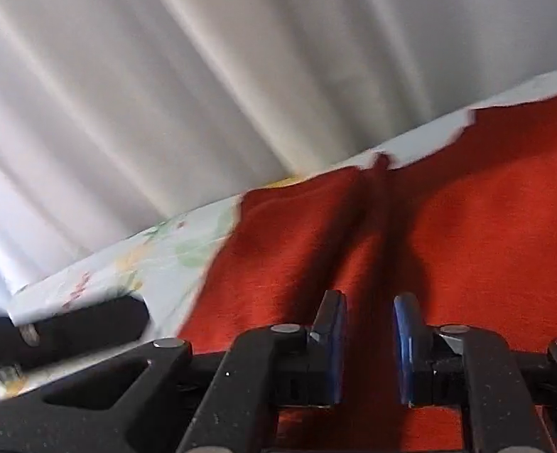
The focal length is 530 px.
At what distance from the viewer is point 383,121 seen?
0.476 metres

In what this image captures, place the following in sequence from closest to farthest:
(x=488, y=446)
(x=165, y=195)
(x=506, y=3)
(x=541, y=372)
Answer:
(x=488, y=446)
(x=541, y=372)
(x=506, y=3)
(x=165, y=195)

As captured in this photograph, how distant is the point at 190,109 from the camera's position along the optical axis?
0.511 m

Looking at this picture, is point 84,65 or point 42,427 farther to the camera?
point 84,65

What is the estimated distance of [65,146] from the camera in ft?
1.955

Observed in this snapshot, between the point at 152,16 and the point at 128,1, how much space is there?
2.7 cm

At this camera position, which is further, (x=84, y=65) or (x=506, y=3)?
(x=84, y=65)

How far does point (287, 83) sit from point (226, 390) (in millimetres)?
401

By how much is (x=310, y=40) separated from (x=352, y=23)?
0.041 m

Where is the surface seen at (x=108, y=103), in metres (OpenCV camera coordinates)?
(-0.178, -0.122, 0.518)

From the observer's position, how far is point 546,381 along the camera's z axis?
8.1 cm

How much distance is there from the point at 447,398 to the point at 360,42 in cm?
38.7

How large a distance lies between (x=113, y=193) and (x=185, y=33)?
0.250 m

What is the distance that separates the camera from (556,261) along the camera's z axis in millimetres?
206

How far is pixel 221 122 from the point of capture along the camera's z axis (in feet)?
1.684

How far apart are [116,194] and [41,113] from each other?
0.134 m

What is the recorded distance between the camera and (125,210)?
642mm

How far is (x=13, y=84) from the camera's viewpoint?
0.556m

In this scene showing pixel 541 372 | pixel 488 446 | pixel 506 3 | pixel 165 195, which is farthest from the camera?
pixel 165 195

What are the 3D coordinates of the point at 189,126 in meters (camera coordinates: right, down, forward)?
(-0.091, -0.098, 0.524)

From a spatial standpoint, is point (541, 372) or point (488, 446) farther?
point (541, 372)

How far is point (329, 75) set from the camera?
1.504 feet

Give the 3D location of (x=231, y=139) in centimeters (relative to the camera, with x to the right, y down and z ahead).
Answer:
(-4.8, -8.6, 52.5)
